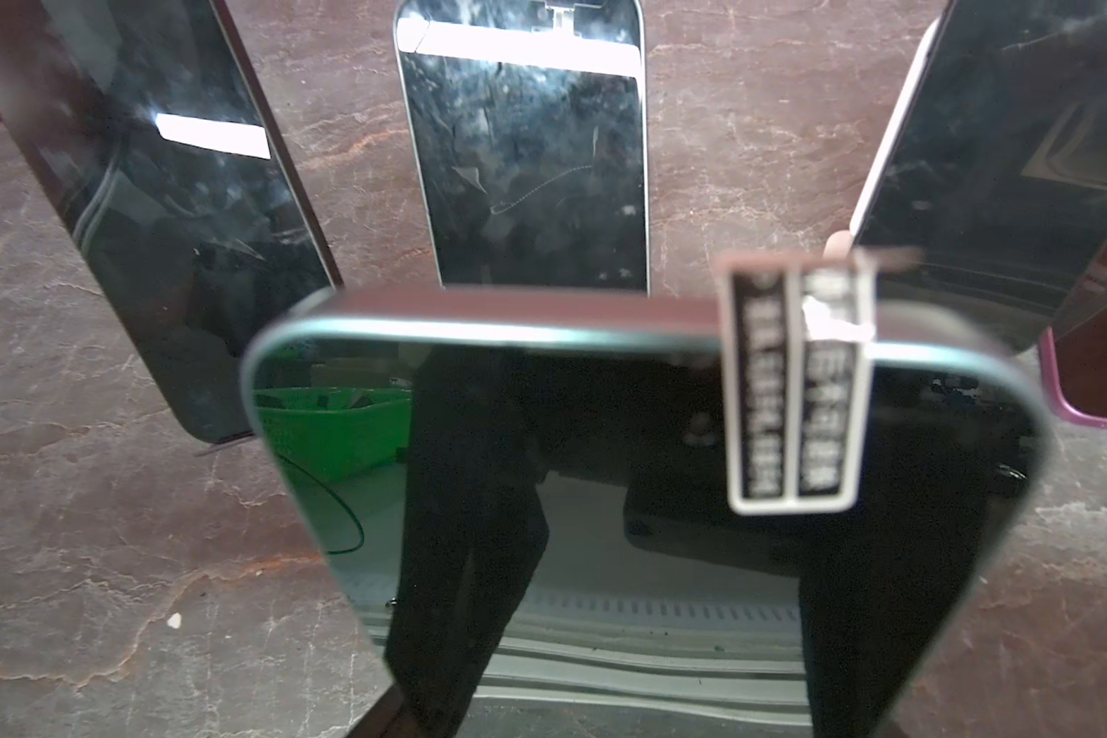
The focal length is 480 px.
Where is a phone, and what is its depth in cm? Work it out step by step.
Pixel: (522, 77)
Endpoints: (413, 146), (646, 146)
Size in pixels = 646 - 413 = 233 px
Real size ~ 7.1 cm
Distance from the camera = focal length * real size / size in pixels = 480 * 7.1 / 233 = 14.6 cm
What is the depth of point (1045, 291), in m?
0.16
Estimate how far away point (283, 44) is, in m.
0.38
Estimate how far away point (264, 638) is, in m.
0.20
